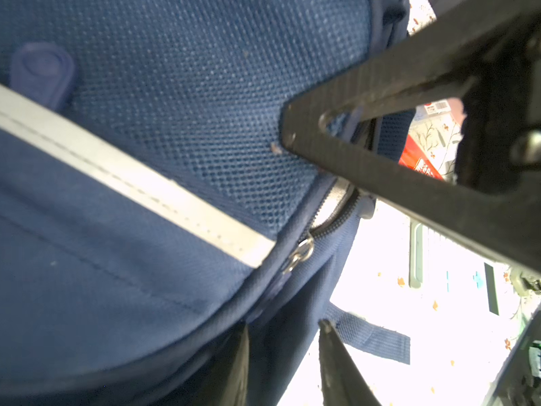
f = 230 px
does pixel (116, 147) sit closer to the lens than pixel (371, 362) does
yes
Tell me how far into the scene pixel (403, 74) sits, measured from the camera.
2.4 inches
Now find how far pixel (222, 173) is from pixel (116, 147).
1.1 inches
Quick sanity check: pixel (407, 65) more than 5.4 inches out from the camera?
no
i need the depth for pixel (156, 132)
2.6 inches
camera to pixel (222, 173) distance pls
2.8 inches
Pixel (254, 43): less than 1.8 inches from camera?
no
